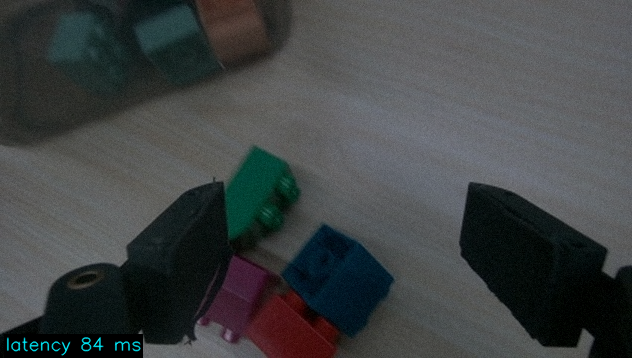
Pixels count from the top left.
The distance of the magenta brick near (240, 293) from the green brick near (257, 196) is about 40 millimetres.
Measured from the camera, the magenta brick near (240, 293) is 128 millimetres away.
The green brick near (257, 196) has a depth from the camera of 142 millimetres.
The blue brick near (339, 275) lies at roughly 128 millimetres from the camera.
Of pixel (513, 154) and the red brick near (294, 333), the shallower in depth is the red brick near (294, 333).
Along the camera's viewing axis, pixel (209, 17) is 181 millimetres out.
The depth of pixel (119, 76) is 192 millimetres.
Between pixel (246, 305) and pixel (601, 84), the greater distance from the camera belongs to pixel (601, 84).
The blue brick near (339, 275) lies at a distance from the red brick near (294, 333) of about 27 millimetres.
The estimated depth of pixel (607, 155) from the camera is 167 millimetres.
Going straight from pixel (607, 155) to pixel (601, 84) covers 44 millimetres.
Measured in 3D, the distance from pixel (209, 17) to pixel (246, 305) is 154 millimetres.
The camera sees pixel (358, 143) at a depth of 181 millimetres.
